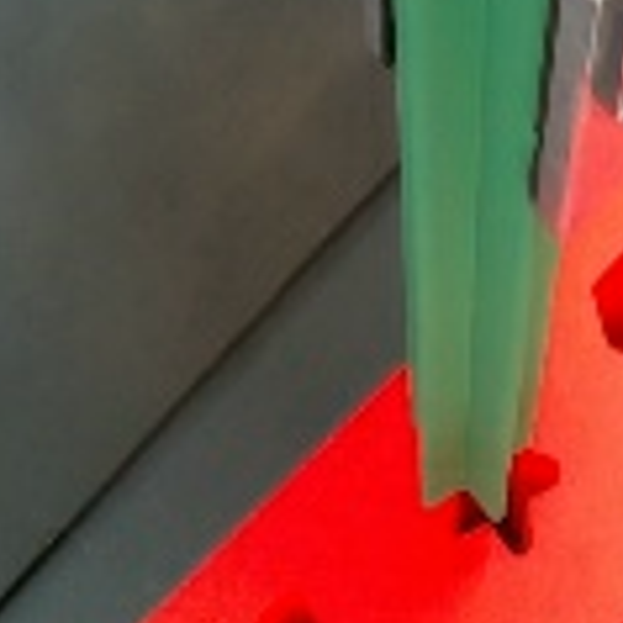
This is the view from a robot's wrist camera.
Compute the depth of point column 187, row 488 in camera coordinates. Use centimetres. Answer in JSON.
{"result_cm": 32}
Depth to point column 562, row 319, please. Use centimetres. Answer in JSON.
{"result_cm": 27}
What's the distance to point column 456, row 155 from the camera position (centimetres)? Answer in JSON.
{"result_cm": 15}
